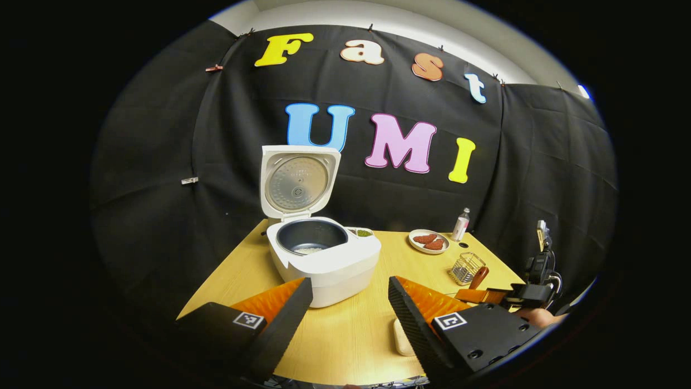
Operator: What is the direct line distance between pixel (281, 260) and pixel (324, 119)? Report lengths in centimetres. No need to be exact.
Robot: 71
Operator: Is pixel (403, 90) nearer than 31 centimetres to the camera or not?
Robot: No.
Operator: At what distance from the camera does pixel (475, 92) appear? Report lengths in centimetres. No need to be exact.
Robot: 72
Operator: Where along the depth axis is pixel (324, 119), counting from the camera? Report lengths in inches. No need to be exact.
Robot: 31
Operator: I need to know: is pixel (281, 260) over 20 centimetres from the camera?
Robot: Yes.
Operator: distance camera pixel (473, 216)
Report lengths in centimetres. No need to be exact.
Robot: 96
